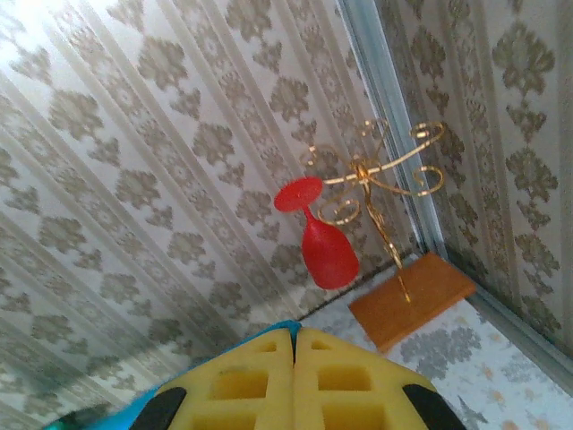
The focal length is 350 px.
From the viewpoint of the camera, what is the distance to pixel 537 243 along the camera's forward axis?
17.82 inches

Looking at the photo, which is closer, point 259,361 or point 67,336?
point 259,361

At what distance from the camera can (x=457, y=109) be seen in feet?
1.49

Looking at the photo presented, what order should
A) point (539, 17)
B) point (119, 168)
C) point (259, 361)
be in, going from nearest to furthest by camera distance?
point (259, 361)
point (539, 17)
point (119, 168)

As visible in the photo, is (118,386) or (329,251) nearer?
(329,251)

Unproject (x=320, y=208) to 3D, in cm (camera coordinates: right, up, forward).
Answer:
(5.8, 1.2, 66.4)

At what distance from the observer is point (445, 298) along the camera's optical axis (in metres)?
0.64

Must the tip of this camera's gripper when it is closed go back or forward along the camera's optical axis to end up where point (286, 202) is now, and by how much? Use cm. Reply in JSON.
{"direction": "forward", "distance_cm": 39.4}

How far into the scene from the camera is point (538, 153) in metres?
0.37

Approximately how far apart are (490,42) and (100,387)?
0.87 metres

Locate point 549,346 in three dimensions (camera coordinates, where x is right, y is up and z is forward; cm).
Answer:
(40.2, -20.3, 53.4)

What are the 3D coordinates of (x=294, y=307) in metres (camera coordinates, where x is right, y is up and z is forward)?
(0.011, -0.201, 0.758)

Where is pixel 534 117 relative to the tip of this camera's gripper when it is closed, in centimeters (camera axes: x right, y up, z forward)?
(24.7, 13.3, 25.6)

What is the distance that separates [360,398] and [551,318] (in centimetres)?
60.7

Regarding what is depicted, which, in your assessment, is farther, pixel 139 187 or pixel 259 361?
pixel 139 187

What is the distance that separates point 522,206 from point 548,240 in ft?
0.17

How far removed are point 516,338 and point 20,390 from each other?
0.89 meters

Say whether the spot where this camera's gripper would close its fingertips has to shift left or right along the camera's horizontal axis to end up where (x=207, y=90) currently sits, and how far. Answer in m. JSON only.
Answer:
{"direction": "left", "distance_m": 0.123}

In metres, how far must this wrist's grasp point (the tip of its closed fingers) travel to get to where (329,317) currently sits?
0.67

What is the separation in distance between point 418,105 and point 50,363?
794mm

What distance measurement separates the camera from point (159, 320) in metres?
0.68

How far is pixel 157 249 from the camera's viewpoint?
60.9 centimetres

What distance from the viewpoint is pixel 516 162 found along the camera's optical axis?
409mm

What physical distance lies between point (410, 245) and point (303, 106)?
403mm

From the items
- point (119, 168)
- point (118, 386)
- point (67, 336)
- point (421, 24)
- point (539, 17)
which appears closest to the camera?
point (539, 17)

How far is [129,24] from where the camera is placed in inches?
17.90

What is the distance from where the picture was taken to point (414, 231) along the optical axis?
759 millimetres
